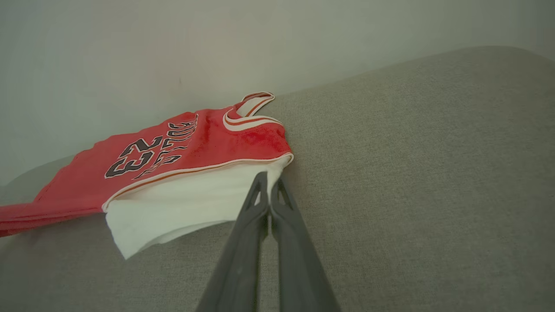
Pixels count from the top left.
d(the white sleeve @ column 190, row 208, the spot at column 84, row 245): 19.1 cm
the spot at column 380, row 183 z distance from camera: 18.3 cm
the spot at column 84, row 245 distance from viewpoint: 23.8 cm
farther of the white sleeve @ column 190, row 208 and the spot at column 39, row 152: the spot at column 39, row 152
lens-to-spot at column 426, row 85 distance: 25.0 cm
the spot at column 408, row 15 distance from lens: 35.6 cm
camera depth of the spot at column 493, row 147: 17.8 cm
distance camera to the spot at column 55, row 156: 66.1 cm
